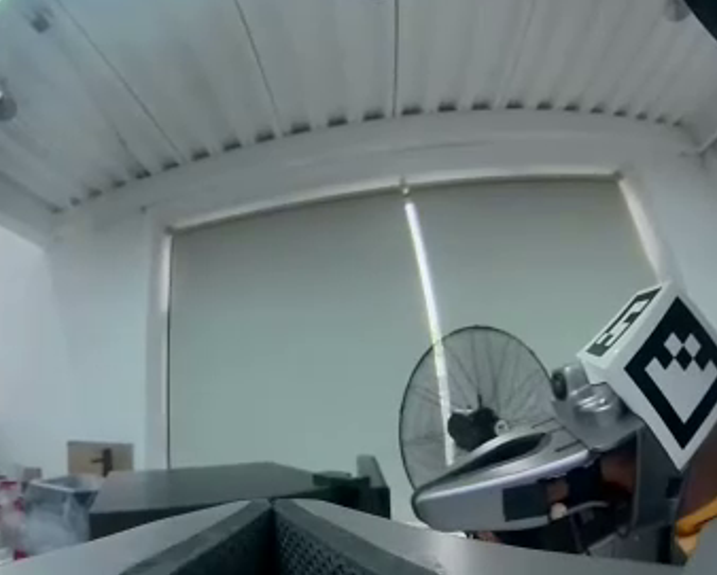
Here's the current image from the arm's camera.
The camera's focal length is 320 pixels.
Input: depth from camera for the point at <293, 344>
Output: 2.01 m
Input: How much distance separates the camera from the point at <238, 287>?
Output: 2.16 m
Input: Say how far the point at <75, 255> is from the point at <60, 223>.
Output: 0.47 m
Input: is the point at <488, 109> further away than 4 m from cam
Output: Nope
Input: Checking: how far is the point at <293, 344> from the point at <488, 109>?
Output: 2.27 m
